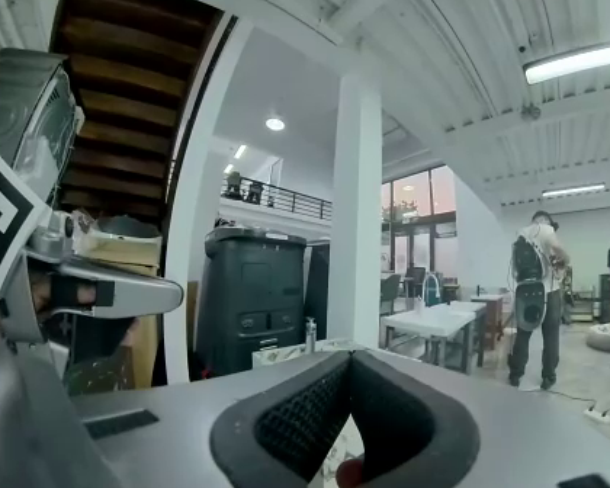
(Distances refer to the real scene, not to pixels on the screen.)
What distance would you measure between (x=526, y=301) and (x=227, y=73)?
285.4cm

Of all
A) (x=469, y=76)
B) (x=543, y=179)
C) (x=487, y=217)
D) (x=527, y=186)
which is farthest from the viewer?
(x=487, y=217)

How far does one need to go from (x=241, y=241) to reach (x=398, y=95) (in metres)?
1.90

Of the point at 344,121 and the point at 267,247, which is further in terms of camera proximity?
the point at 344,121

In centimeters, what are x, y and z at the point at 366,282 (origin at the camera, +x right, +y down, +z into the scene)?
(33.7, 21.6, 117.3)

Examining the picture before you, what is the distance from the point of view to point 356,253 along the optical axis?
115.2 cm

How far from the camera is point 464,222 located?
4.56 m

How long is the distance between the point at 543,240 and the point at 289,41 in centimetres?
266.2

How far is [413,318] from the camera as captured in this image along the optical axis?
144.0 centimetres

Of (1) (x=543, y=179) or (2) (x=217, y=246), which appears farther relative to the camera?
(1) (x=543, y=179)

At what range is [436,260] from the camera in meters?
5.13

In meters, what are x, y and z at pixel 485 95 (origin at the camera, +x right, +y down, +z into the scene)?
(1.737, -1.536, 1.477)

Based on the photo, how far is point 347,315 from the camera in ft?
3.78

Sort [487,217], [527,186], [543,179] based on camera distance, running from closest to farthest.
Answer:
[543,179]
[527,186]
[487,217]

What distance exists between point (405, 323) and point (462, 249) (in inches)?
177.15

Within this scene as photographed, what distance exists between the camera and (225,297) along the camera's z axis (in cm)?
111.1

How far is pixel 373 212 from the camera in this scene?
1.25 metres

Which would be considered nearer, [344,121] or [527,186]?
[344,121]

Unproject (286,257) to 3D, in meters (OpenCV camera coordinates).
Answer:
(-0.108, 0.080, 1.306)

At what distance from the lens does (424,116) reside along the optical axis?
6.388ft

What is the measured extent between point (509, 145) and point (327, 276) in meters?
3.09

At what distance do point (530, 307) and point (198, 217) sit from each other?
3210 mm

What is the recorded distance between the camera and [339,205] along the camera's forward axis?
1322 millimetres
